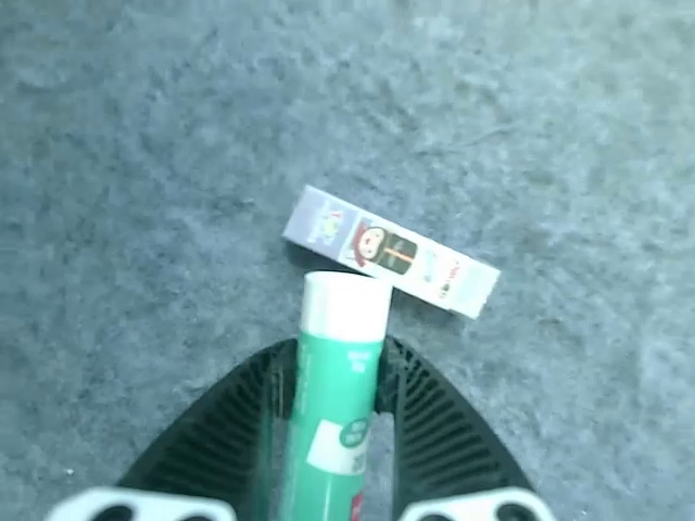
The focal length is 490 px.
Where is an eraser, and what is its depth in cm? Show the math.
Position in the image: (391, 259)
Edge pixels: (293, 210), (488, 296)
Span in the image = √((488 - 293)² + (296 - 210)²) = 213 px
True span ≈ 5.9 cm
Depth = focal length × true span / span in the image = 490 × 5.9 / 213 = 13.6 cm
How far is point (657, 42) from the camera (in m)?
0.14
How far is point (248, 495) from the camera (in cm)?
7.9
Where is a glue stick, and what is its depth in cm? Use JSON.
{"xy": [331, 435], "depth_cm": 11.0}
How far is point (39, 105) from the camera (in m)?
0.15
